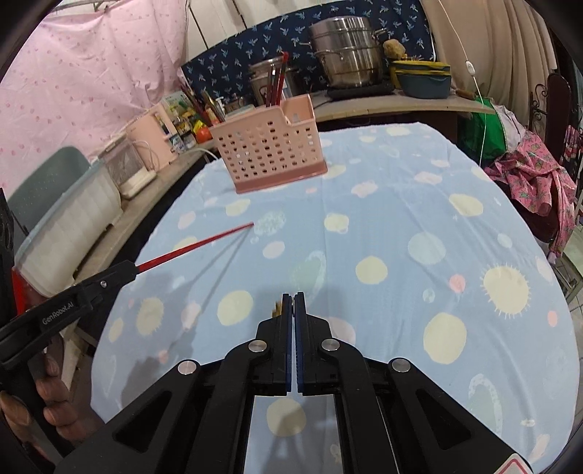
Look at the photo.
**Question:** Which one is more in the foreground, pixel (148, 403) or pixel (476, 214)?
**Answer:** pixel (148, 403)

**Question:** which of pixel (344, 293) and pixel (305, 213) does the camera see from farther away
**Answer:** pixel (305, 213)

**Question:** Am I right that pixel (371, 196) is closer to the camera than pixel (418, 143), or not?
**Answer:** yep

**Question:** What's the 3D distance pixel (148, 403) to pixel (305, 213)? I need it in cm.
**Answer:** ~30.0 cm

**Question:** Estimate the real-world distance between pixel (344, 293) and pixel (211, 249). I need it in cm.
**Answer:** ~21.5 cm

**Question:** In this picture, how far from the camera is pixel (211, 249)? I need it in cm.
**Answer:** ~33.2 cm

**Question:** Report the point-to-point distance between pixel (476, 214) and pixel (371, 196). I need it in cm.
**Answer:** ~15.8 cm

